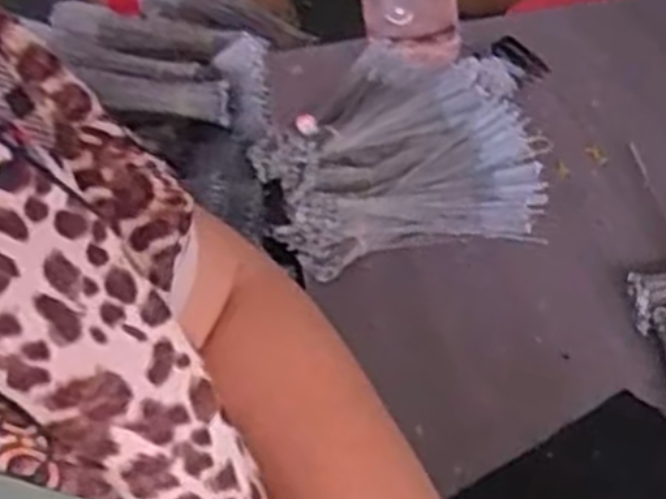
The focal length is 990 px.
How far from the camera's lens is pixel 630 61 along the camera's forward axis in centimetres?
111.3

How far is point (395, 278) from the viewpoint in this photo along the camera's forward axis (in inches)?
35.28

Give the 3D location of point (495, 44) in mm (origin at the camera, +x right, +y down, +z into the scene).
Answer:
(199, -250, 1189)

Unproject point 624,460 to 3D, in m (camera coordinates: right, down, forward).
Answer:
(0.209, 0.153, 0.690)

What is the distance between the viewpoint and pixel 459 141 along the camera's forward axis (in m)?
0.929

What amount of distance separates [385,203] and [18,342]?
27.37 inches

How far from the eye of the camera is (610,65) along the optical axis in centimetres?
111.5

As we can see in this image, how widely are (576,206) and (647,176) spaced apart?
0.277 feet

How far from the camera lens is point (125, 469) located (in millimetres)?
217

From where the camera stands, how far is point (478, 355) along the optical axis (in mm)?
813

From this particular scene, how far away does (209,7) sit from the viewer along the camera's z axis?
1.465 meters

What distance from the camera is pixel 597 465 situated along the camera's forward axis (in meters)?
0.694

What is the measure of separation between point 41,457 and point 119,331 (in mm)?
34

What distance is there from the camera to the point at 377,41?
1179 mm

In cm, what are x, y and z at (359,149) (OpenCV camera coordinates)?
(3.0, -9.7, 97.5)

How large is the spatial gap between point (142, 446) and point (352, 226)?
694mm
